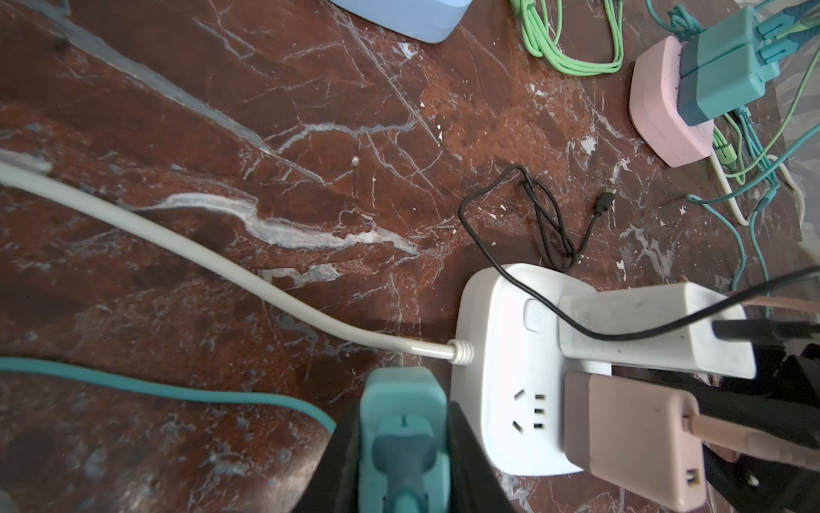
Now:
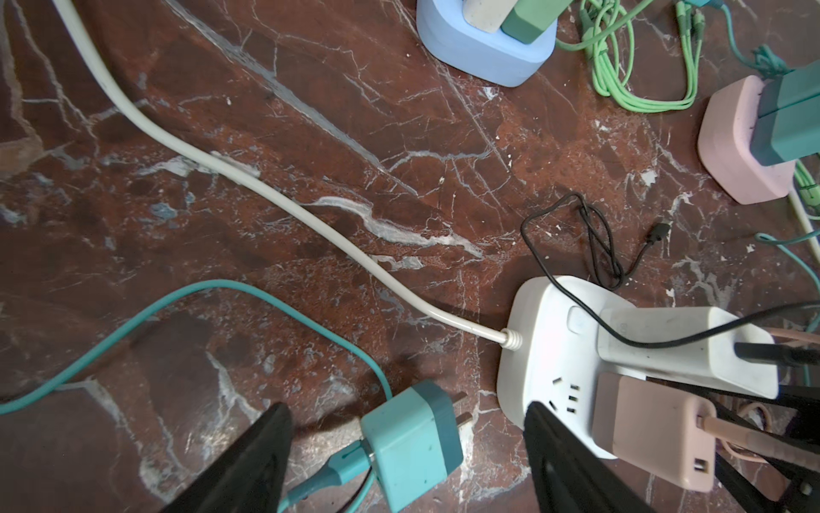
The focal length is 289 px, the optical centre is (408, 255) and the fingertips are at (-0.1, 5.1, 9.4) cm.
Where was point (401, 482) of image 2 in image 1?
out of view
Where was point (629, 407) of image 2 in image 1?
[603, 414]
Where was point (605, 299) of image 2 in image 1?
[562, 285]
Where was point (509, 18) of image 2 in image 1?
out of view
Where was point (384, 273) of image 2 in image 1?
[281, 295]
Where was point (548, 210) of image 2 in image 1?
[489, 189]
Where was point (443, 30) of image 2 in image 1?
out of view
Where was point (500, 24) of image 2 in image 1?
out of view
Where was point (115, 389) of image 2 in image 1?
out of view
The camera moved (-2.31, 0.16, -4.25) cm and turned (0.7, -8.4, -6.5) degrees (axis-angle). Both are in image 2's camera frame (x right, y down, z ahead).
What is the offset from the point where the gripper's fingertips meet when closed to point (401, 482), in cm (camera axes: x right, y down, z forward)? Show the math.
In image 1: out of view, so can't triangulate
Estimated depth ≈ 14.0 cm
Right of the camera ≈ -0.3 cm
Down from the camera ≈ 10.3 cm
Offset = (right, down, depth) − fingertips = (-0.3, 10.3, 14.0) − (-0.1, 5.1, 9.4) = (-0.2, 5.2, 4.6) cm
Is that point where the fingertips would close? no
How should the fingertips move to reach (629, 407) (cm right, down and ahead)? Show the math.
In image 1: (603, 414)
Lens distortion: small
Without the rotation = (603, 414) rotated by (-0.7, 8.4, 6.5) degrees = (651, 464)
Disparity in y = 464 − 407 = 57 px
Pixels from centre = 464 − 255 = 209 px
Depth = (focal length × move down − pixels from centre × move ahead) / disparity = (289 × 0.16 − 209 × (-4.25)) / 57 = (46.24 − (-888.25)) / 57 = 934.49 / 57 = 16.4 cm
Right of the camera ≈ 12.6 cm
Down from the camera ≈ 8.1 cm
Offset = (right, down, depth) − fingertips = (12.6, 8.1, 16.4) − (-0.1, 5.1, 9.4) = (12.7, 3.0, 7.0) cm
Is that point where the fingertips would close? no
